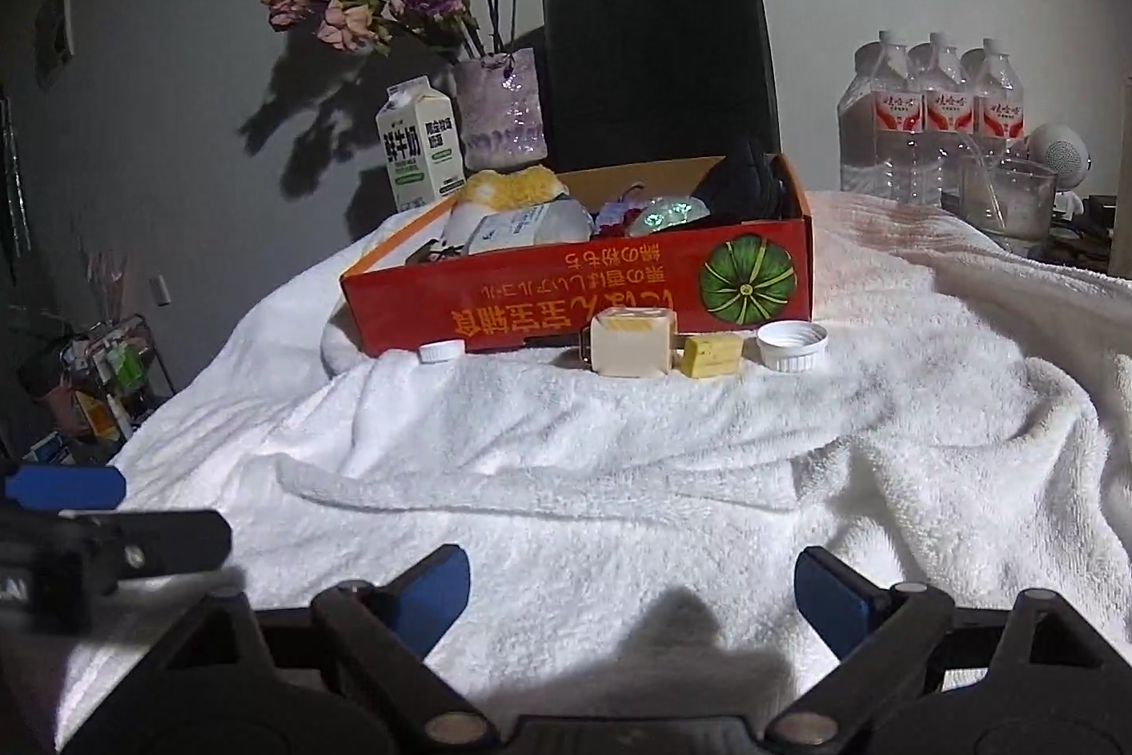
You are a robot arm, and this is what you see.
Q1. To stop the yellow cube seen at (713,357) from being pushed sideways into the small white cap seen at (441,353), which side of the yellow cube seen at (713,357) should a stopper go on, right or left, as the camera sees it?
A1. left

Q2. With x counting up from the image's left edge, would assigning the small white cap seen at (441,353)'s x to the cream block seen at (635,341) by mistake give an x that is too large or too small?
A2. too small

